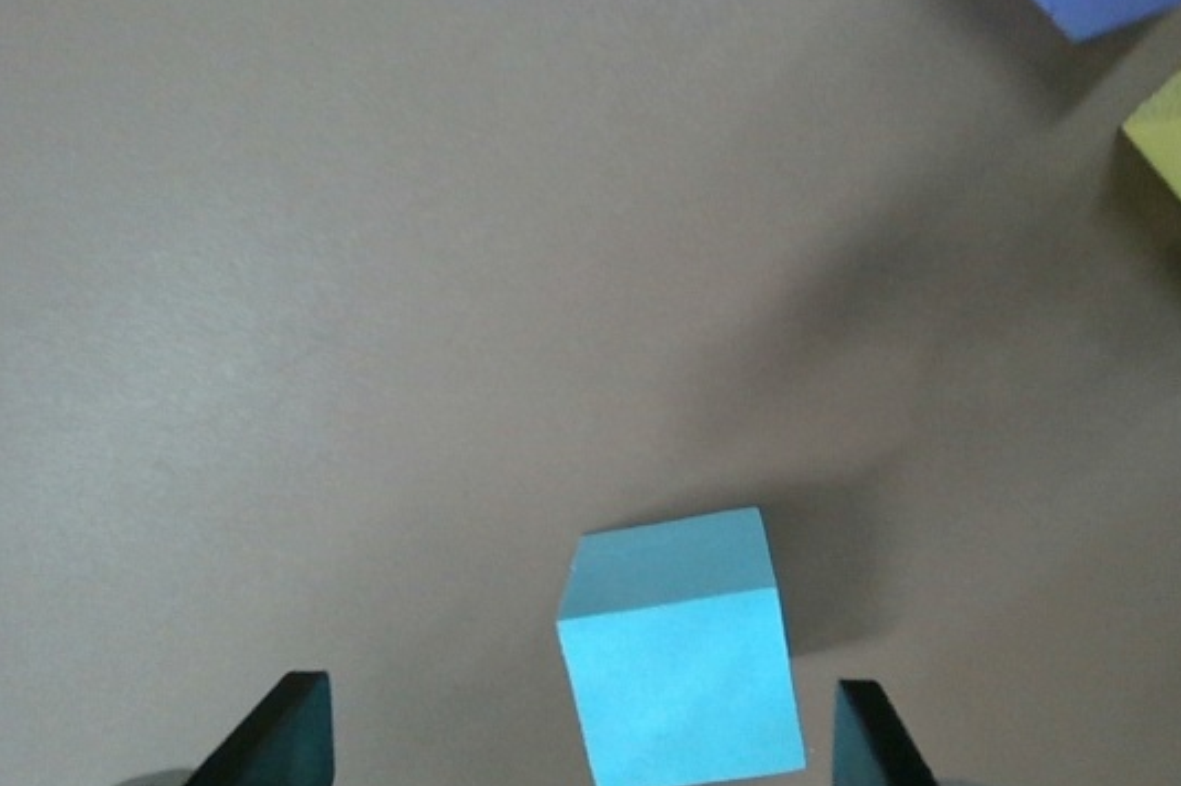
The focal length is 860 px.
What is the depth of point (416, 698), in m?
0.309
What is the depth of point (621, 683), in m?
0.238
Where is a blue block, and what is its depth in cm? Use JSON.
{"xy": [672, 641], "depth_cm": 23.4}
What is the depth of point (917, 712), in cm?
30.2
